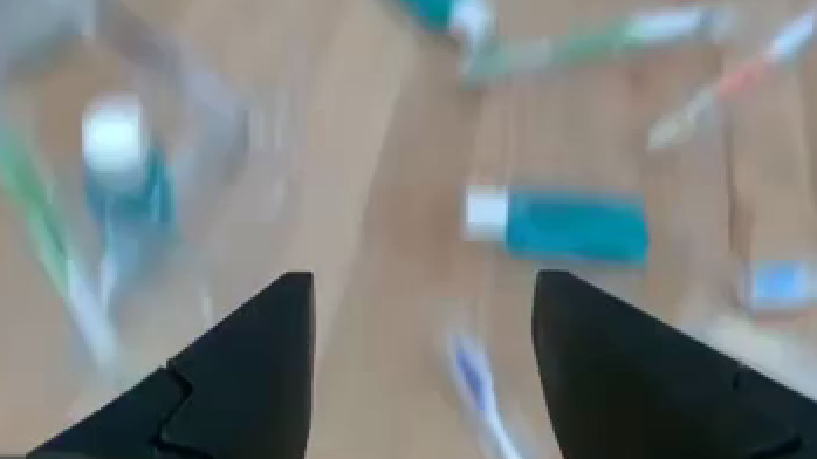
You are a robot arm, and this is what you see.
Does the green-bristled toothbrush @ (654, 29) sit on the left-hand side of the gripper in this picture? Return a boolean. False
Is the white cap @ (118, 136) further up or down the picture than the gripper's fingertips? Up
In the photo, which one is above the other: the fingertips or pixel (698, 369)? The fingertips
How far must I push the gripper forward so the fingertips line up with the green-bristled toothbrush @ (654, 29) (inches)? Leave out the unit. 14.8
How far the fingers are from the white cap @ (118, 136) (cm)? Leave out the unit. 20.1
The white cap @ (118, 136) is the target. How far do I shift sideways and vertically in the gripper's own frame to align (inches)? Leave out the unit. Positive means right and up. (-3.8, -1.2)
